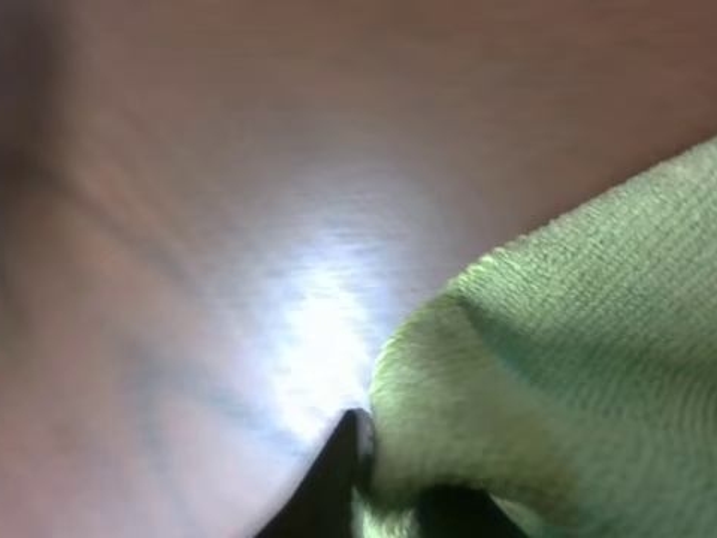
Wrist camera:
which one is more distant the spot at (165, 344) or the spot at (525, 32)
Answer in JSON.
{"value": "spot at (165, 344)"}
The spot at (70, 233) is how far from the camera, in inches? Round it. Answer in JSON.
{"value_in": 7}
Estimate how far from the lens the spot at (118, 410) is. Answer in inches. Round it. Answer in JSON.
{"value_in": 7}
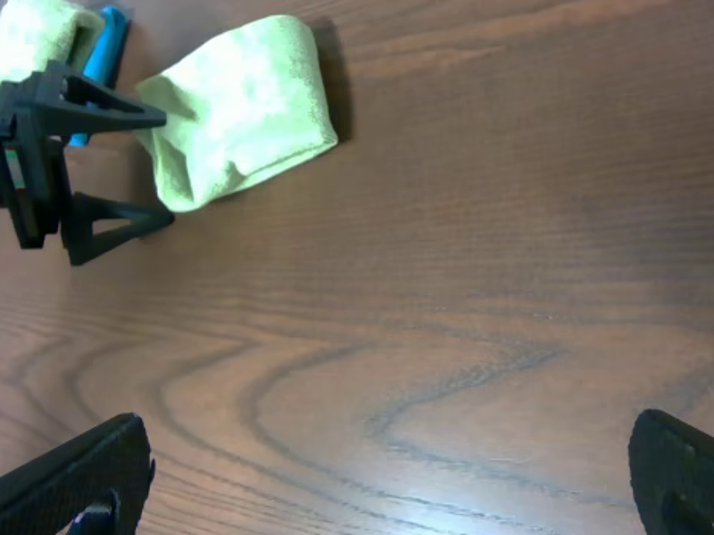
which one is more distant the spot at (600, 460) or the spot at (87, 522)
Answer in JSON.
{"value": "spot at (600, 460)"}
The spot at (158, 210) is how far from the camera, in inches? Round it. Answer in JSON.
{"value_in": 16}
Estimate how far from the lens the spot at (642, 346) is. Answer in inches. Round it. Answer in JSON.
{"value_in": 8}
